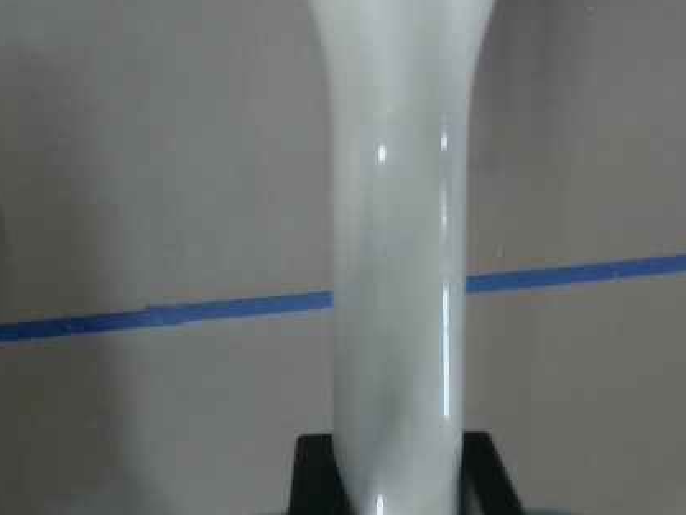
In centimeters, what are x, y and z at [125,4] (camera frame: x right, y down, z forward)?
(-8.0, -9.3, 27.2)

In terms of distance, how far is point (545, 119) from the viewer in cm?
31.7

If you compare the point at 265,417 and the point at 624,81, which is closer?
the point at 624,81

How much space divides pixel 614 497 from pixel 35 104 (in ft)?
1.23

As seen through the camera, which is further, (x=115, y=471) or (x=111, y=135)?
(x=115, y=471)

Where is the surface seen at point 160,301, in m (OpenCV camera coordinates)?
(-0.082, 0.020, 0.343)

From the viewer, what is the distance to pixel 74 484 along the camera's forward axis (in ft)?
1.30

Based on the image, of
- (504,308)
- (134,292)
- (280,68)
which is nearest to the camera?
(280,68)

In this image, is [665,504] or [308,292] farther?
[665,504]

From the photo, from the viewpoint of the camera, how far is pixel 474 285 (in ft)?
1.18

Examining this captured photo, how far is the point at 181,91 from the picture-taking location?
293 millimetres

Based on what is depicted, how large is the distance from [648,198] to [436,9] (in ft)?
0.89

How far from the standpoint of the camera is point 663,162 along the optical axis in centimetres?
33.4

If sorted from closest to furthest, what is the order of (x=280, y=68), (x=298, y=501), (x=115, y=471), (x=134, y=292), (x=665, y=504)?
(x=298, y=501) < (x=280, y=68) < (x=134, y=292) < (x=115, y=471) < (x=665, y=504)

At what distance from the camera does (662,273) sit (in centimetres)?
36.7

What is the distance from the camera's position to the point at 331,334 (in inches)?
14.34

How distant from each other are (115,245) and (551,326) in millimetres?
209

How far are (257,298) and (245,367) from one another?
4.0cm

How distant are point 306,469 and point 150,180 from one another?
196mm

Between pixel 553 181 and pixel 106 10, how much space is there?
198mm

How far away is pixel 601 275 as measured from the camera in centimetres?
36.3

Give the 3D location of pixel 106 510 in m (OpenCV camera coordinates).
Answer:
(-0.124, 0.132, 0.408)

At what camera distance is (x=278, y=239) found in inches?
13.12
